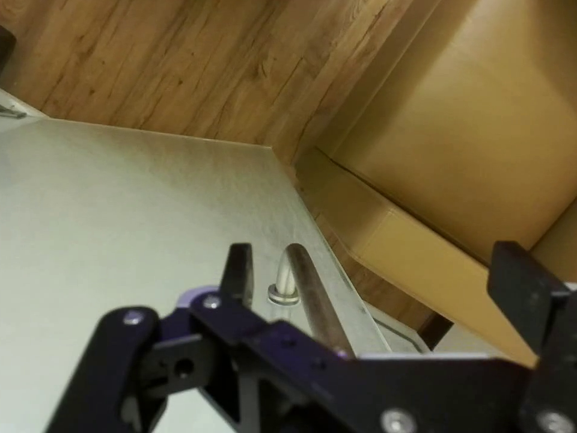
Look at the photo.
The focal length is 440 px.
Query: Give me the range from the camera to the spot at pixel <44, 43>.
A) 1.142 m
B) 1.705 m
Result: A)
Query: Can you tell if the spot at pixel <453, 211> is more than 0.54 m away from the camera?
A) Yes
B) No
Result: A)
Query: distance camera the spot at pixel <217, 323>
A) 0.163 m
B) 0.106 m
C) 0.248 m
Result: B)
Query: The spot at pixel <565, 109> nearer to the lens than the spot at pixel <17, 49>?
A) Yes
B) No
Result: A)
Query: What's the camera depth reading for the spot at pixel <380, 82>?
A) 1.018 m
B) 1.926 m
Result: A)
